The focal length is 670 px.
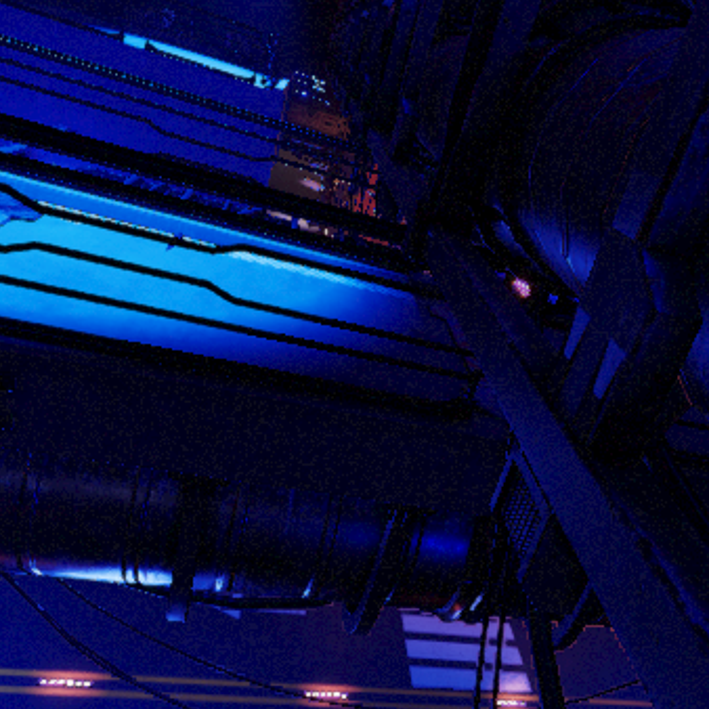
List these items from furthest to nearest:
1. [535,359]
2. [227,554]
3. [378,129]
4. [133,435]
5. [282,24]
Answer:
1. [282,24]
2. [378,129]
3. [227,554]
4. [133,435]
5. [535,359]

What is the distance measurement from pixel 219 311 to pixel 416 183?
2098 millimetres

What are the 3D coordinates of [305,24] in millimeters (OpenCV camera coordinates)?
(-2596, -20307, 44335)

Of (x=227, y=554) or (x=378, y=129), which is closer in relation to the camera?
(x=227, y=554)

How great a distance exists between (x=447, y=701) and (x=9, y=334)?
57.6 ft

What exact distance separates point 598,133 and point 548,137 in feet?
1.83

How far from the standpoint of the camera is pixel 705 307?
5.59 feet

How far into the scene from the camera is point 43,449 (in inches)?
182

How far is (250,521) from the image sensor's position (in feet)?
17.7

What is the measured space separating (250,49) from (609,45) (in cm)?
2575

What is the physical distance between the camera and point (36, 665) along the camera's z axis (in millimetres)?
17296

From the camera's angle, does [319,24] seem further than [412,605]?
Yes

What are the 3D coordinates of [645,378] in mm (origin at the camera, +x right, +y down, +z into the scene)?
(711, 59, 1542)

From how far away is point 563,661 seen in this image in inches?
803

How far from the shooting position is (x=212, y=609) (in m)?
19.9

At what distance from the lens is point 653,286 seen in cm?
149

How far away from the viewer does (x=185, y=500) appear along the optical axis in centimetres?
499

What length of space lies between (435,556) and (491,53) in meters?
3.91

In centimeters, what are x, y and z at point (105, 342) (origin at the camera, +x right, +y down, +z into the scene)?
(-152, -5, 462)

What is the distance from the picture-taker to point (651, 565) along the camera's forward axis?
4.04 ft

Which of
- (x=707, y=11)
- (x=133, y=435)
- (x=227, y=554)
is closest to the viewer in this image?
(x=707, y=11)

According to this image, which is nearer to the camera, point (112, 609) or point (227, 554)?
point (227, 554)

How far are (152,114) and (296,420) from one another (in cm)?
1598
